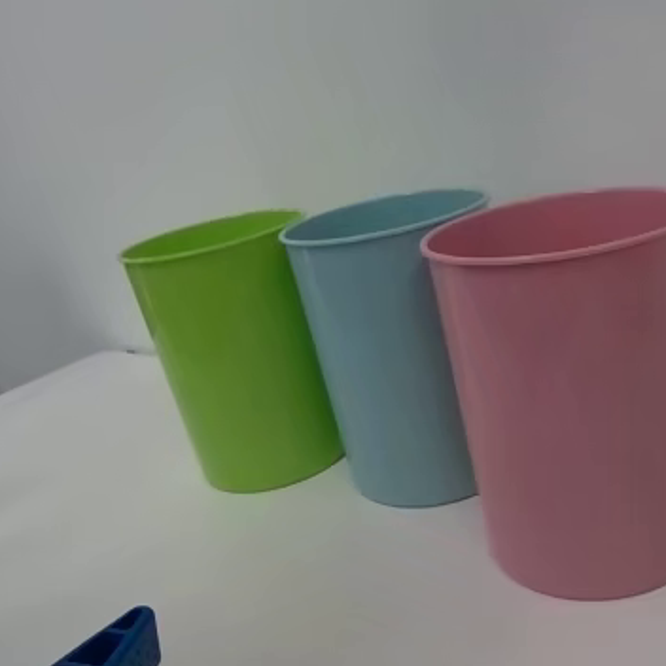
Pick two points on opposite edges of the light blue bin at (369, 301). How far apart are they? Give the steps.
Physical size ≈ 26.3 cm
Opposite edges: (383, 197), (383, 502)
Apparent size = 502 − 197 = 305 px
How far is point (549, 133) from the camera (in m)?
0.593
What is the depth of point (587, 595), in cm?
46.0
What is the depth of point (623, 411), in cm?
40.5
